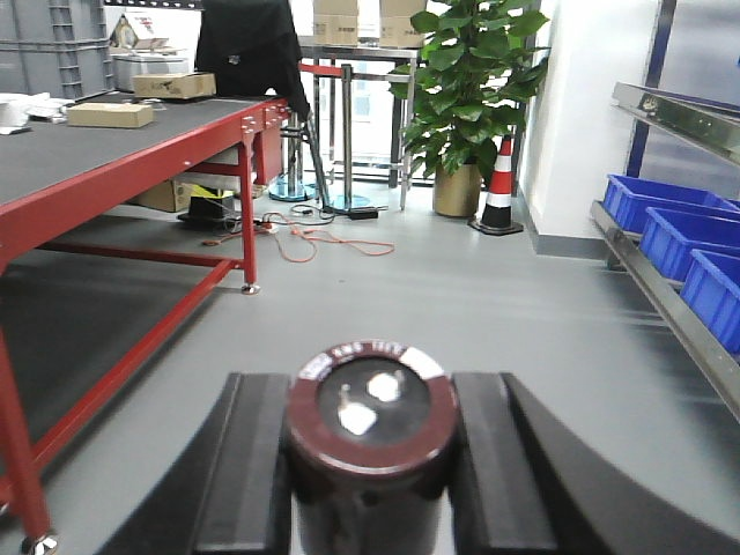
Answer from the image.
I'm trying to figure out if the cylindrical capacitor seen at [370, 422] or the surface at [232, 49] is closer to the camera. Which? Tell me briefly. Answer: Pretty sure it's the cylindrical capacitor seen at [370, 422].
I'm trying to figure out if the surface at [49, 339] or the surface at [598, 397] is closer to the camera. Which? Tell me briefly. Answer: Pretty sure it's the surface at [598, 397].
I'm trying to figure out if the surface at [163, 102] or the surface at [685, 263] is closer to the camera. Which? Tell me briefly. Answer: Pretty sure it's the surface at [685, 263].
